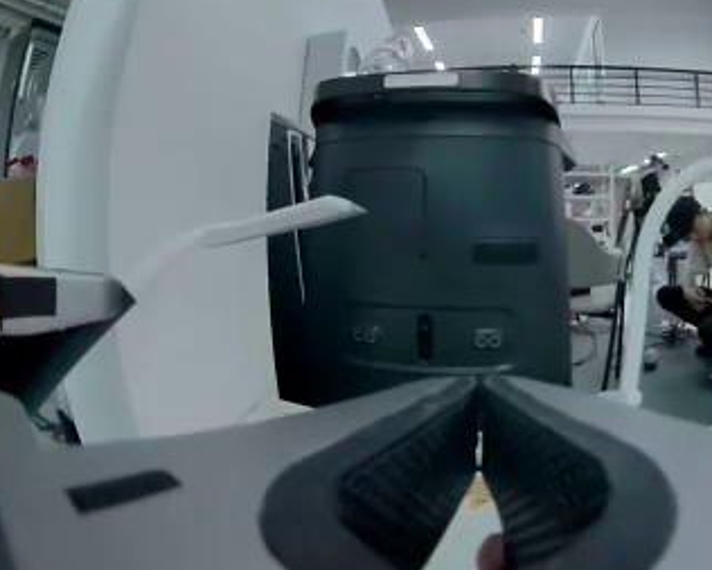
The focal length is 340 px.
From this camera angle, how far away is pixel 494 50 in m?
4.709

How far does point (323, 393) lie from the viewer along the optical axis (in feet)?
2.471

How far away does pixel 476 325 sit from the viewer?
592 mm

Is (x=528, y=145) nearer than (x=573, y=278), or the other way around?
(x=528, y=145)

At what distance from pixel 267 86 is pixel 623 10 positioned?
6.619 meters

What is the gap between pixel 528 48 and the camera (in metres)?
4.401

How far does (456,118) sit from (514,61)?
237.13 inches

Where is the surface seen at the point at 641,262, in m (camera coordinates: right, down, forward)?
(0.227, -0.008, 0.213)

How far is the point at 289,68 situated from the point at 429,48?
4.909 metres

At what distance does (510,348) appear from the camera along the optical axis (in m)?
0.582

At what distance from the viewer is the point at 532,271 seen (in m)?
0.546

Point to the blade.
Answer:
[248,226]

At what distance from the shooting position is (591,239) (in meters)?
0.947

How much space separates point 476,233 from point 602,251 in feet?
2.419

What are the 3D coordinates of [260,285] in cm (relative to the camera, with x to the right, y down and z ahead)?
(-14.2, 0.2, 53.9)

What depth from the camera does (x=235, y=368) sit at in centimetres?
50.3

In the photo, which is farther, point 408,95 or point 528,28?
point 528,28

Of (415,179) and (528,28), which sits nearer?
(415,179)
